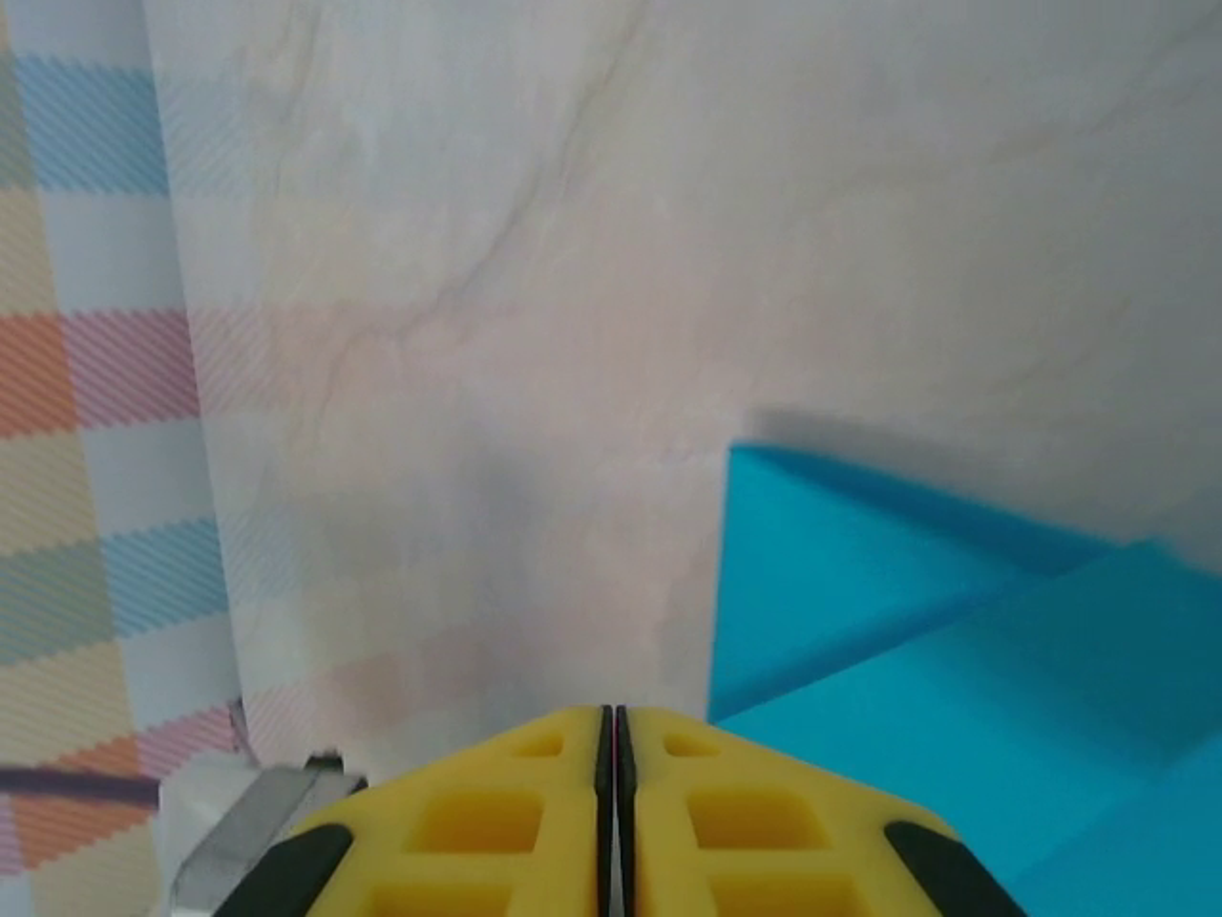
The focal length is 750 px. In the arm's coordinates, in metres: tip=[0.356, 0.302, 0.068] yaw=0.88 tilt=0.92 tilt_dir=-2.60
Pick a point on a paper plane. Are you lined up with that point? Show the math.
Paper plane: pixel (898, 574)
Where the gripper would land if it went straight down: (860, 629)
Error right in the image ≈ 0.006 m
Error up in the image ≈ 0.011 m
Image right, in the arm's axes = (cos(yaw), sin(yaw)) = (cos(0.88), sin(0.88)) = (0.637, 0.771)
Image up, in the arm's axes = (-sin(yaw), cos(yaw)) = (-0.771, 0.637)
Move = error right * image right + error up * image up = 0.006 * (0.637, 0.771) + 0.011 * (-0.771, 0.637) = (-0.005, 0.012) m
New position = tip + move = (0.356, 0.302) + (-0.005, 0.012) = (0.351, 0.314) m
Length of the move = sqrt((-0.005)^2 + 0.012^2) = 0.013 m
Lined up (within 0.02 m)? 0.013 < 0.02, so yes
